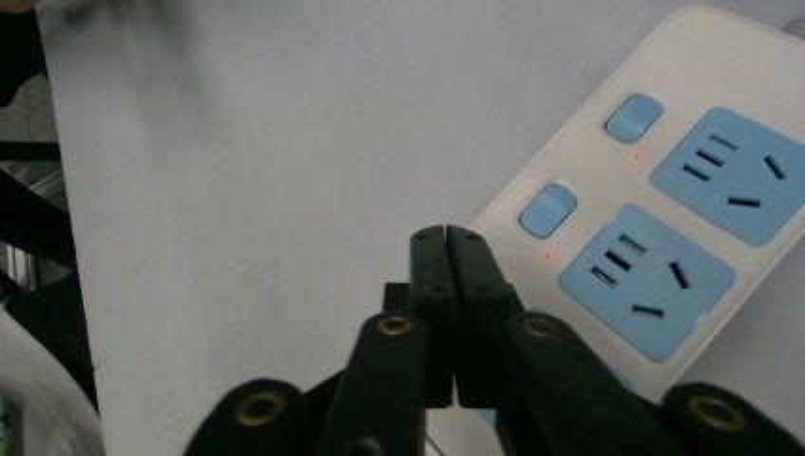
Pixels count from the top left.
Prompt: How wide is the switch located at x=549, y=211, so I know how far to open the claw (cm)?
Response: 1.2 centimetres.

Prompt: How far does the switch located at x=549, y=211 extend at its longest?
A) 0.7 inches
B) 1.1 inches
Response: A

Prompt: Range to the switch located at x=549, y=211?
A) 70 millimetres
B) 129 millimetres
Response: B

